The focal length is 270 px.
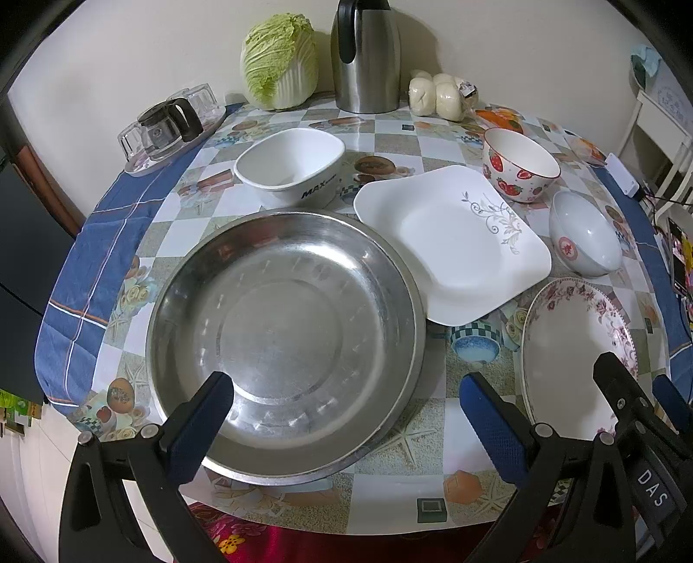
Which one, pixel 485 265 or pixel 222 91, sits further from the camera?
pixel 222 91

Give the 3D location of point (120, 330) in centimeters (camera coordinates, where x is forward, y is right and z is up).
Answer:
(22.9, -26.7, -4.0)

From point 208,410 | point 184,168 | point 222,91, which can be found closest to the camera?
point 208,410

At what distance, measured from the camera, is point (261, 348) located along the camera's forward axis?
21.4 centimetres

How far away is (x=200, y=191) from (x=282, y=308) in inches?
9.54

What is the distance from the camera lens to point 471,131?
0.364 m

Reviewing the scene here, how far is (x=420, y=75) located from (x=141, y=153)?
0.659 metres

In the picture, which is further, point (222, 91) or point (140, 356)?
point (222, 91)

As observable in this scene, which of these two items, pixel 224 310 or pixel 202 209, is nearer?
pixel 224 310

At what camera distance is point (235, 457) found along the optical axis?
0.514 ft

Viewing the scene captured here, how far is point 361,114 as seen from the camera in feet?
1.312

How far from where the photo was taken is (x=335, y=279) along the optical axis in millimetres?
238

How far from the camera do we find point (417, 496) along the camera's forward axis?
0.148 metres

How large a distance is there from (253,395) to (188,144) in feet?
1.567

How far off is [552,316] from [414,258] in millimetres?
152

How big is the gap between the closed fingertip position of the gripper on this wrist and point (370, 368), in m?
0.075

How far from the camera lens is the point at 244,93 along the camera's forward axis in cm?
37.8

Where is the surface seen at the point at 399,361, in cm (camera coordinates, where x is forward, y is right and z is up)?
(18.3, 3.8, -4.6)

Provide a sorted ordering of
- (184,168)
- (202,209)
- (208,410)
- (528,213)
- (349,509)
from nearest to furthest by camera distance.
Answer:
(208,410) < (349,509) < (528,213) < (202,209) < (184,168)

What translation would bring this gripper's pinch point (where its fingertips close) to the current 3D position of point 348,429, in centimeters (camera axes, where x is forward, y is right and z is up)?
(4.3, 0.3, -6.0)

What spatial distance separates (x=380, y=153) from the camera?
1.076ft

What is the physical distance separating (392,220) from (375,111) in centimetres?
30.1

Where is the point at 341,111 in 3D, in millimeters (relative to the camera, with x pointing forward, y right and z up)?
(412, -6, 348)

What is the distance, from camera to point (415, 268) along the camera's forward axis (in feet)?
0.754

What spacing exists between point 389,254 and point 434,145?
250 millimetres

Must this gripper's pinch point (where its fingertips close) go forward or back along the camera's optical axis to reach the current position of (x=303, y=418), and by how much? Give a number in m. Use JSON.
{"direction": "forward", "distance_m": 0.056}

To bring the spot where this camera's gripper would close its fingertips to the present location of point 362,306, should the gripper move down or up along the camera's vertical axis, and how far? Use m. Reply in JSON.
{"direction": "up", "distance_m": 0.026}
